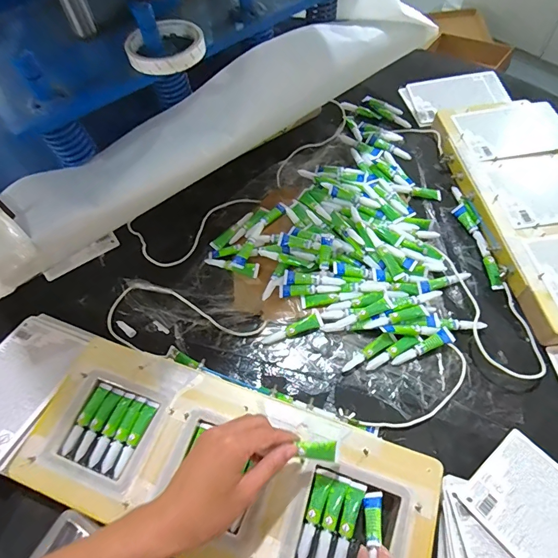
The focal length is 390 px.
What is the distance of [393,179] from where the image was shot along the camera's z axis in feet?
2.079

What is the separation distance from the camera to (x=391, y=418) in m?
0.459

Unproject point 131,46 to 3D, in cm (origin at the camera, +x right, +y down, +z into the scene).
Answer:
(-17.2, -27.0, 45.9)

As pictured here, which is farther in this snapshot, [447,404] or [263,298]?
[263,298]

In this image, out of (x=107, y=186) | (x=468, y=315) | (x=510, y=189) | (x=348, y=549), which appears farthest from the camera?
(x=510, y=189)

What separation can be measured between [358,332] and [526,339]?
0.684 feet

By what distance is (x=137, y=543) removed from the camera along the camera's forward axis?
28.7 centimetres

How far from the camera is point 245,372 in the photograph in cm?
50.4

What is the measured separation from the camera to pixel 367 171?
654 mm

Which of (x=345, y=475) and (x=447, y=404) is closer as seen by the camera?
(x=345, y=475)

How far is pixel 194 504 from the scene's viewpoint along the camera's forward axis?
0.980 ft

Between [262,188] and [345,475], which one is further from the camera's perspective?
[262,188]

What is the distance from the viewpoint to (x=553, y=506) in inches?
15.44

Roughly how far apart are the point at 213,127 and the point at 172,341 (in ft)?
0.912

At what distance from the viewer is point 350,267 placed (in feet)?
1.778

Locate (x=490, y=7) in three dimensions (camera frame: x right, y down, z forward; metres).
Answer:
(1.106, -1.424, 2.065)

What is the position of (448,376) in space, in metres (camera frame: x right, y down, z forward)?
(0.206, 0.119, 0.480)

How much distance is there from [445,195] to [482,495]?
427 mm

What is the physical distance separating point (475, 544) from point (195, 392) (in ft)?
1.034

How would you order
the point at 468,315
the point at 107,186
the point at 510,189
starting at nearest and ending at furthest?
the point at 107,186
the point at 468,315
the point at 510,189

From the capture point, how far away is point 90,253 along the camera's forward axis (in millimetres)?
605

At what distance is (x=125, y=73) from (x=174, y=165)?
120 mm

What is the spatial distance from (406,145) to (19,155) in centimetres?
58.1
